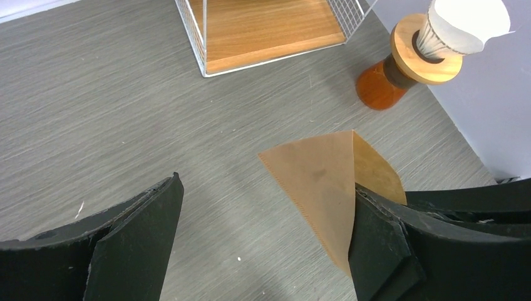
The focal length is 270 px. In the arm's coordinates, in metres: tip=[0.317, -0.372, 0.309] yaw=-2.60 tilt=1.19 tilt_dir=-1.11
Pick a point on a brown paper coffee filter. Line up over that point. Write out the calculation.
Brown paper coffee filter: at (314, 164)
Going straight down, the gripper lands at: (223, 218)
Offset right in the image ≈ 0.022 m
Offset up in the image ≈ 0.005 m
Image right, in the arm's axes = (cos(yaw), sin(yaw)) = (cos(-2.60), sin(-2.60)) = (-0.857, -0.516)
Image up, in the arm's axes = (-sin(yaw), cos(yaw)) = (0.516, -0.857)
Move = offset right · image right + offset up · image up = 0.022 · (-0.857, -0.516) + 0.005 · (0.516, -0.857) = (-0.016, -0.016) m
Target = tip + move = (0.317, -0.372) + (-0.016, -0.016) = (0.301, -0.388) m
Distance to move = √((-0.016)² + (-0.016)²) = 0.023 m
Lined up before moving (within 0.02 m)? 0.023 ≥ 0.02, so no
